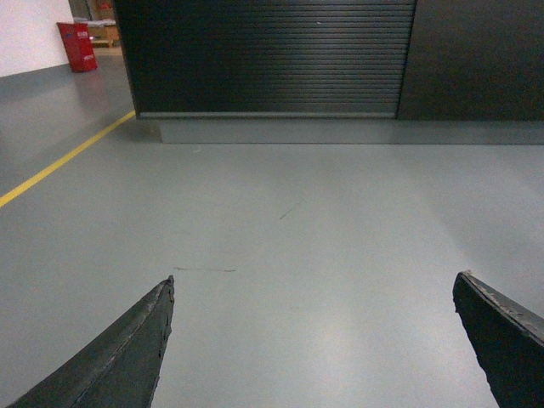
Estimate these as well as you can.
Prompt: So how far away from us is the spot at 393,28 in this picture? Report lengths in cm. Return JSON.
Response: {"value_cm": 156.9}

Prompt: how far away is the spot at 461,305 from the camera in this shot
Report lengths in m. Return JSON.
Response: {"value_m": 0.090}

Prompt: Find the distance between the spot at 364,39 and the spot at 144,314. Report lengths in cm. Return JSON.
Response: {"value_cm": 178.8}

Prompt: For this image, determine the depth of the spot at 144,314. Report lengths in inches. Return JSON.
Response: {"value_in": 3.2}

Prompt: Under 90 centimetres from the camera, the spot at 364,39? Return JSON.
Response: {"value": false}

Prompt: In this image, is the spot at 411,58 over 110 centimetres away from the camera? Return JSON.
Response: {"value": true}

